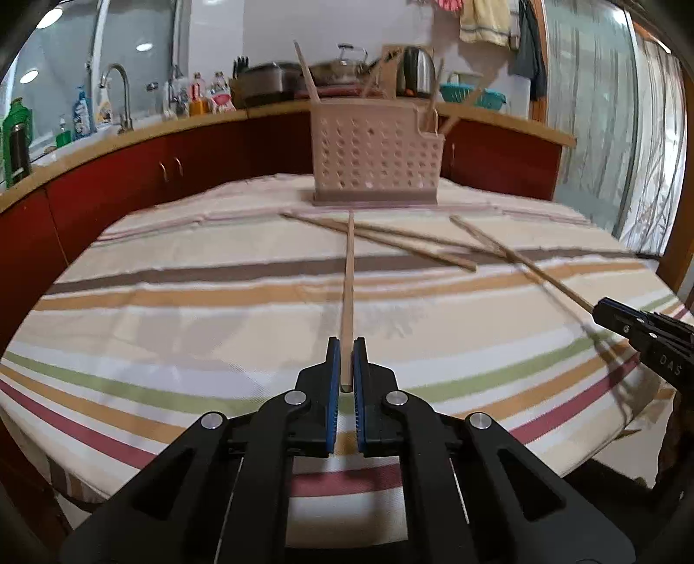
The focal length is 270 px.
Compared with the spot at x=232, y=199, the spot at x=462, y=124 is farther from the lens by 0.21 metres.
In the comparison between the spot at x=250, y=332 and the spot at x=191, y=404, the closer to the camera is the spot at x=191, y=404.
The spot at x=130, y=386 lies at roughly 0.12 metres from the camera.
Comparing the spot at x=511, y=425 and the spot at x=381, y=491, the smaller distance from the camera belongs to the spot at x=381, y=491.
